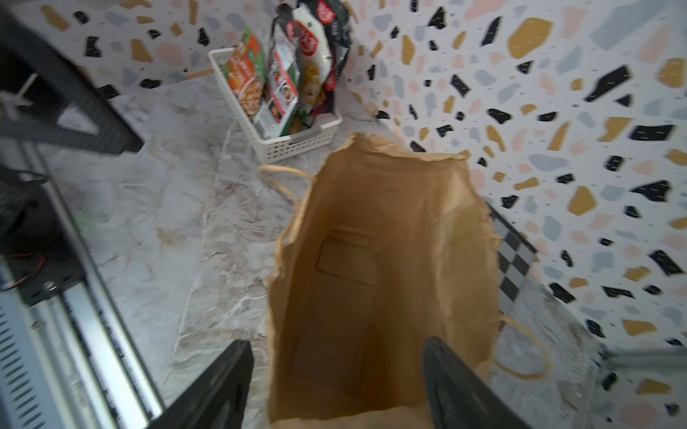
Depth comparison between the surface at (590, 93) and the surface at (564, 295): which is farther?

surface at (564, 295)

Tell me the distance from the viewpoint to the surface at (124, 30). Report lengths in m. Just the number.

0.519

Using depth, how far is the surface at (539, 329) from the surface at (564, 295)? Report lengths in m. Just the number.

0.133

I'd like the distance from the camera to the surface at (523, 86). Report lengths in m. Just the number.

0.476

